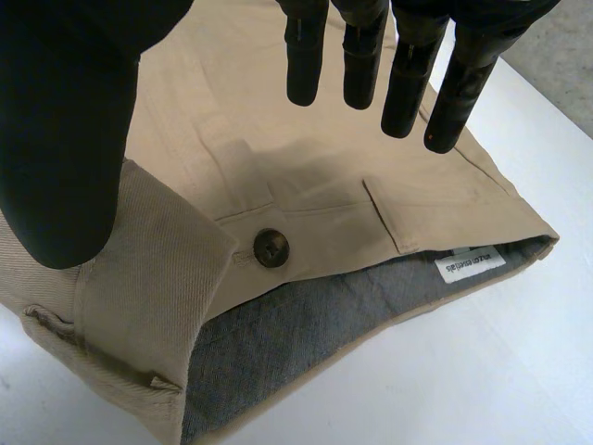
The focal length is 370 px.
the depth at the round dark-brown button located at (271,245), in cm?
approximately 18 cm

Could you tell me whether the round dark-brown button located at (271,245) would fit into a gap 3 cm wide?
yes

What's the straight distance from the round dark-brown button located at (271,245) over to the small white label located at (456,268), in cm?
approximately 14 cm

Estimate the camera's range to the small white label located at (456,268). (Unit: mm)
approximately 244 mm

